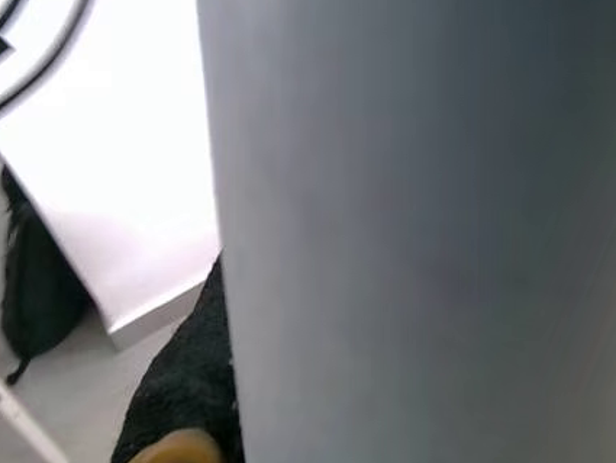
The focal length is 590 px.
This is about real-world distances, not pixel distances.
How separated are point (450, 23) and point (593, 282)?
0.090 feet

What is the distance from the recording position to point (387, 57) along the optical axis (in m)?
0.049

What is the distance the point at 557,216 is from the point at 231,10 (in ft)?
0.119

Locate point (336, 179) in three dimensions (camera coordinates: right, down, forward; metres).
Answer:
(0.003, -0.005, 0.056)

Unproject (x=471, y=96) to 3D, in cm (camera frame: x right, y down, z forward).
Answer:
(1.4, -1.1, 4.8)

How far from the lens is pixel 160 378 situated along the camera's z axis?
0.072 m

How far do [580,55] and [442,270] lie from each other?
0.86 inches

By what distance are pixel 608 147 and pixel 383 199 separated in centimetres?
2.0

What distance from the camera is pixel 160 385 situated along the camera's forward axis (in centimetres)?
7.2

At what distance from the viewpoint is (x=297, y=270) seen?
0.062 meters

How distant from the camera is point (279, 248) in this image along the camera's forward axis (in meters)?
0.063

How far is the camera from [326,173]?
0.184 ft

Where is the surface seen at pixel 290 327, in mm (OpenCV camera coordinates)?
(-2, 10, 63)

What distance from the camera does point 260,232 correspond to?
6.5cm

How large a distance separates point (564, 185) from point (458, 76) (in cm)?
1.3

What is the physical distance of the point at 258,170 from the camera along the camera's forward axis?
0.204 ft

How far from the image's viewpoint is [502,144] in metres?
0.049
